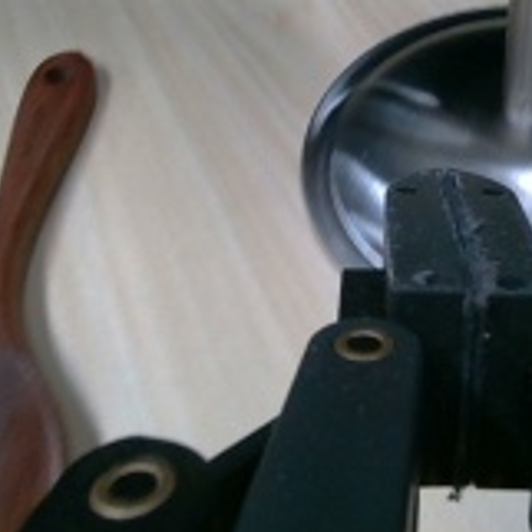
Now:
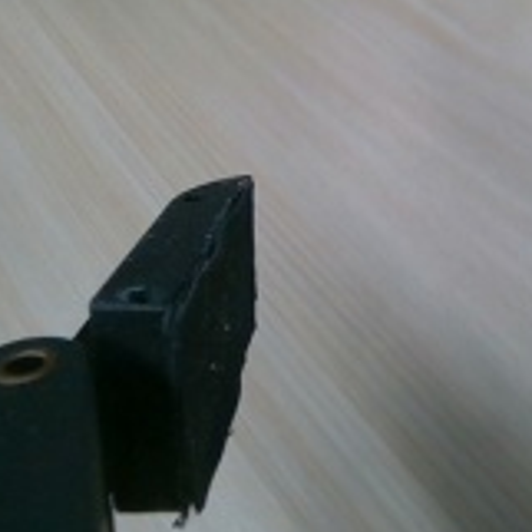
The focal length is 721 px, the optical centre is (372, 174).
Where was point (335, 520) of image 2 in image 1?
out of view
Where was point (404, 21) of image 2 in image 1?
hidden
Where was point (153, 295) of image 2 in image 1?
on the gripper
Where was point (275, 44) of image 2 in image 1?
hidden
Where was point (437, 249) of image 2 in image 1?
out of view
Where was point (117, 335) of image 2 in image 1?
on the gripper
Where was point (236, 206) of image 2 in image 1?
on the gripper
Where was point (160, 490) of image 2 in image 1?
on the gripper
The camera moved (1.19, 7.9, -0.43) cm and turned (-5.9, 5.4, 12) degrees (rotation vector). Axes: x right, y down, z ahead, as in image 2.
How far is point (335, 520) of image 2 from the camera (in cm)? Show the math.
In image 1: out of view, so can't triangulate
Estimated depth ≈ 12.6 cm
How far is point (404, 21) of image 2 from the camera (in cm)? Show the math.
In image 1: hidden, so can't triangulate
Estimated depth ≈ 19.1 cm
